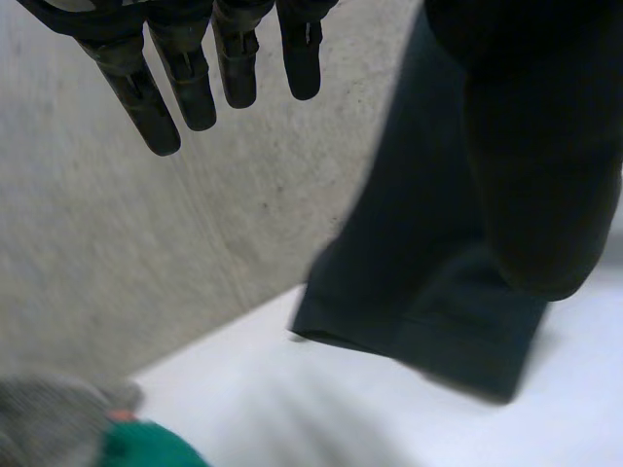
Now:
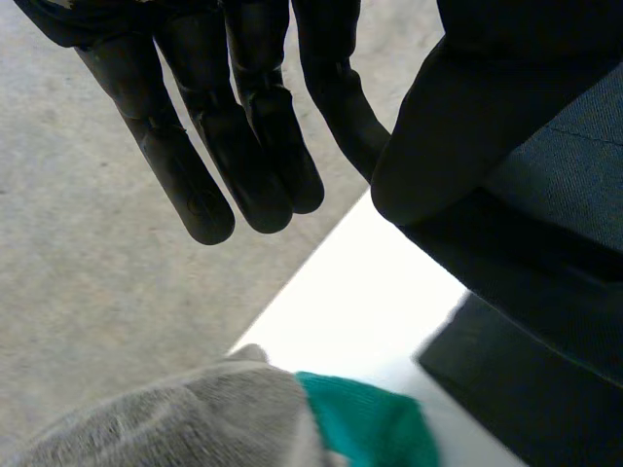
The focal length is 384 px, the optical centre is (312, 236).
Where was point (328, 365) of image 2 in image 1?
[183, 424]
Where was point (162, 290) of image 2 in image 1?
[76, 299]
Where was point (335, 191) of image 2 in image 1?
[284, 265]
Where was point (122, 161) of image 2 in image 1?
[94, 168]
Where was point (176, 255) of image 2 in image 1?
[106, 271]
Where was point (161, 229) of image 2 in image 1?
[102, 241]
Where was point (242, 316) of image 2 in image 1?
[146, 355]
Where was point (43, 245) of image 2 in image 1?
out of view
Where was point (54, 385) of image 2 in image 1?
out of view
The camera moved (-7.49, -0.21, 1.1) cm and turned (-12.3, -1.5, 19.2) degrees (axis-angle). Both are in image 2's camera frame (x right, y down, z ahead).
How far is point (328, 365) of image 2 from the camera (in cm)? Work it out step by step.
Match in image 1: (183, 424)
Lens distortion: small
Corrected for the turn = (183, 424) rotated by (12.3, 1.5, -19.2) degrees = (254, 357)
Parallax in x = 254 - 328 = -74 px
Pixels from centre = 254 - 312 = -58 px
Depth = (focal length * move right - pixels from centre * move ahead) / parallax = (384 * (-7.49) - (-58) * 1.1) / (-74) = (-2876.16 - (-63.8)) / (-74) = -2812.36 / (-74) = 38.0 cm
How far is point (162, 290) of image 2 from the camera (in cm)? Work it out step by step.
Match in image 1: (76, 299)
Lens distortion: small
Corrected for the turn = (76, 299) rotated by (12.3, 1.5, -19.2) degrees = (115, 286)
Parallax in x = 115 - 162 = -47 px
Pixels from centre = 115 - 312 = -197 px
Depth = (focal length * move right - pixels from centre * move ahead) / parallax = (384 * (-7.49) - (-197) * 1.1) / (-47) = (-2876.16 - (-216.7)) / (-47) = -2659.46 / (-47) = 56.6 cm
